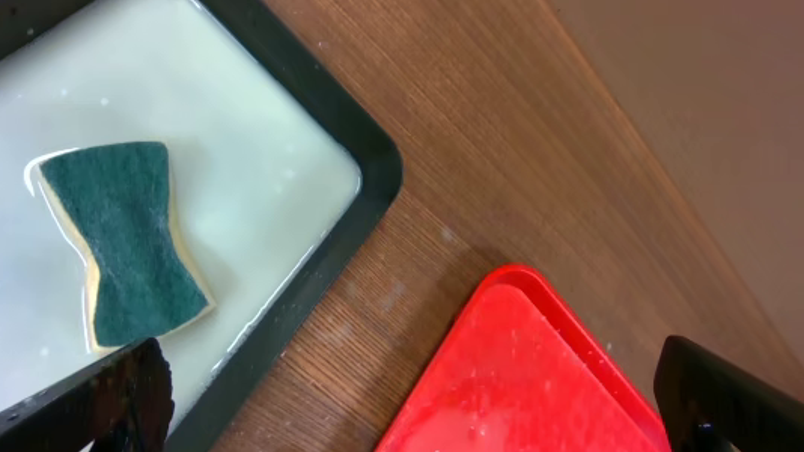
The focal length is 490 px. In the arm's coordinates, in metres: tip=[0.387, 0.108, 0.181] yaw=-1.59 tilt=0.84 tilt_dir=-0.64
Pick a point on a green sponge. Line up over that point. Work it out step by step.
Green sponge: at (119, 243)
Spot straight below the gripper: (212, 314)
Gap right in the picture: about -0.047 m
Gap up in the picture: about 0.032 m
Picture right, in the arm's axes = (cos(yaw), sin(yaw)) = (cos(-1.59), sin(-1.59)) = (-0.019, -1.000)
Picture up, in the arm's axes = (-sin(yaw), cos(yaw)) = (1.000, -0.019)
Move = gap right * picture right + gap up * picture up = -0.047 * (-0.019, -1.000) + 0.032 * (1.000, -0.019) = (0.033, 0.046) m
New position = tip + move = (0.387, 0.108) + (0.033, 0.046) = (0.420, 0.154) m
Distance to move = sqrt(0.033^2 + 0.046^2) = 0.057 m
Lined up to begin with (within 0.02 m)? 0.057 >= 0.02, so no
